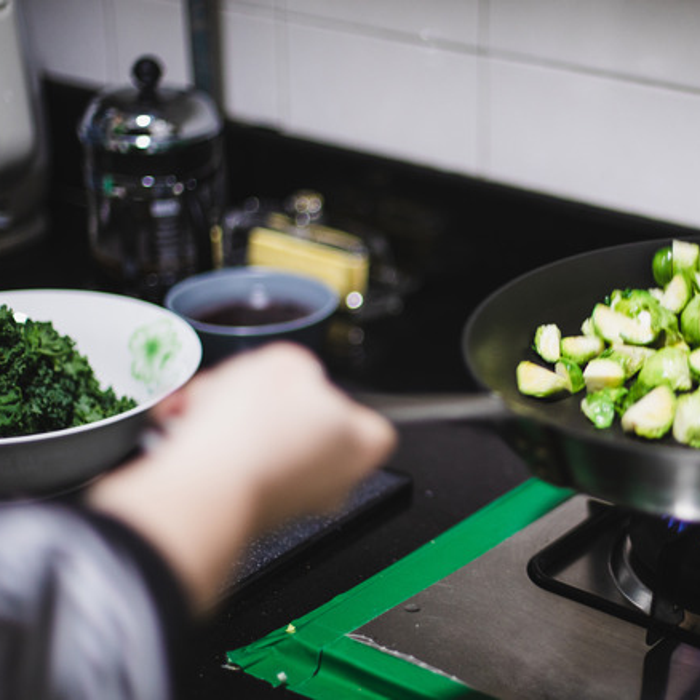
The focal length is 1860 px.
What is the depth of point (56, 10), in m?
1.677
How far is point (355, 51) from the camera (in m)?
1.461
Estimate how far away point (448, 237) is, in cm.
143.9
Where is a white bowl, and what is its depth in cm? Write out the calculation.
Pixel: (117, 363)
Endpoints: (8, 494), (146, 302)
Apparent size = sqrt((146 - 8)^2 + (494 - 302)^2) = 236 px
True size ≈ 15.3 cm
Depth = focal length * true size / apparent size = 1860 * 15.3 / 236 = 120.6 cm
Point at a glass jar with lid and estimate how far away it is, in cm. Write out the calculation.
Pixel: (152, 181)
Endpoints: (152, 56), (152, 299)
Apparent size = 299 - 56 = 243 px
True size ≈ 18.1 cm
Depth = focal length * true size / apparent size = 1860 * 18.1 / 243 = 138.5 cm
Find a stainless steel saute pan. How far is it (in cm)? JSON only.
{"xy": [668, 459], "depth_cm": 87.3}
